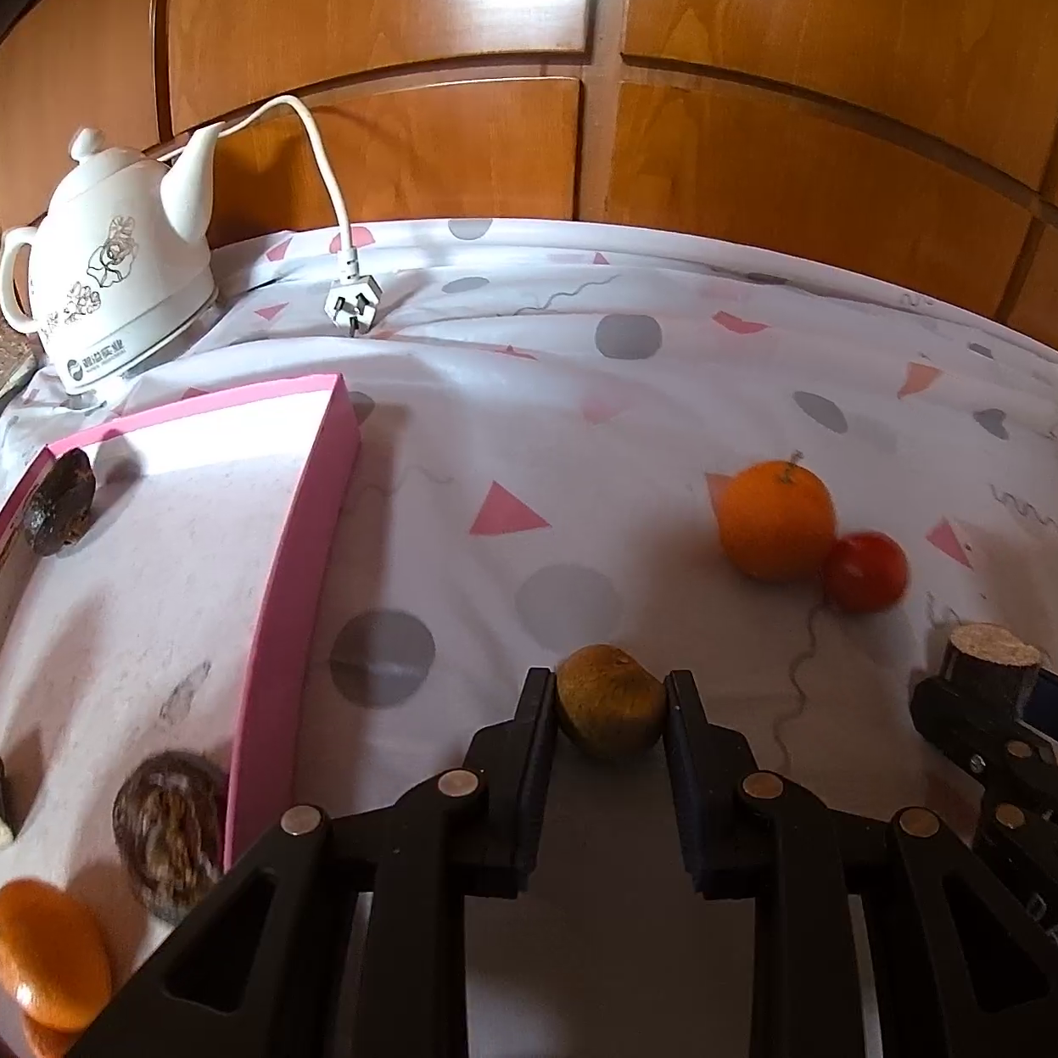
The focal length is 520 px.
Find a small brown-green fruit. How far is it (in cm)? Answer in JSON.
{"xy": [612, 713], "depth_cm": 10.5}
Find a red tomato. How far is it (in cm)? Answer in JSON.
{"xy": [866, 573], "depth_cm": 14.8}
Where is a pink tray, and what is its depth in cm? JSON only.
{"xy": [289, 601], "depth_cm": 11.4}
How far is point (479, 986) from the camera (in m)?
0.079
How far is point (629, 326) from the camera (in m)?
0.231
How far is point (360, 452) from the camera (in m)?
0.180
